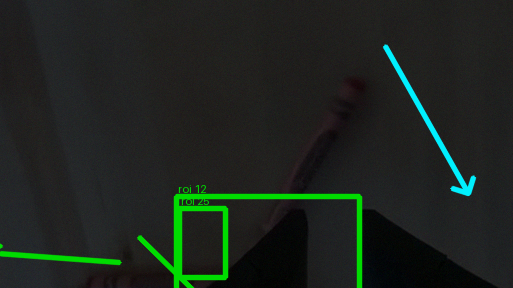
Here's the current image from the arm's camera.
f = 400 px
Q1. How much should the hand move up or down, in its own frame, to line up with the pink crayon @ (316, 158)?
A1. up: 3 millimetres

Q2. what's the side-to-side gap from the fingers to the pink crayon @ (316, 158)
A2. left: 4 millimetres

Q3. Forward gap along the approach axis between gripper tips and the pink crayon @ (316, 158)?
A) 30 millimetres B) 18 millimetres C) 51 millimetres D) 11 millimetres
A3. C) 51 millimetres

